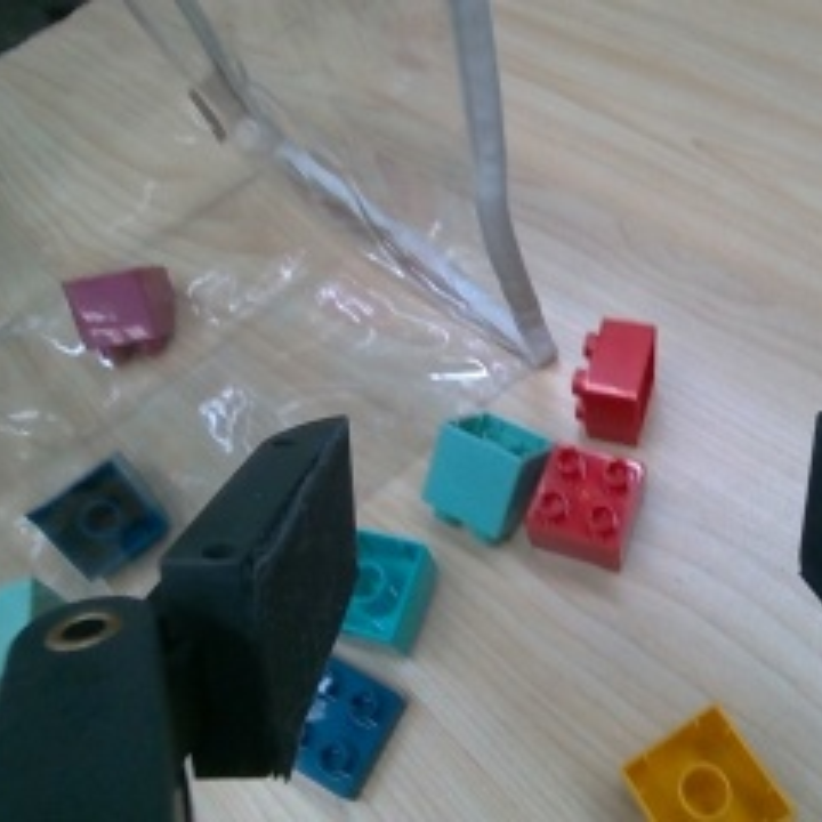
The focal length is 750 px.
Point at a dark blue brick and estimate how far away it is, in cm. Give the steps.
Location: (101, 515)
Opposite edges: (73, 484), (131, 561)
Apparent size = sqrt((131 - 73)^2 + (561 - 484)^2) = 96 px
Real size: about 3.3 cm
Distance from the camera = focal length * real size / apparent size = 750 * 3.3 / 96 = 25.8 cm
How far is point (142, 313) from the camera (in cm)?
31.0
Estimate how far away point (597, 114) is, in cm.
36.6
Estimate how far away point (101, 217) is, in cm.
37.7
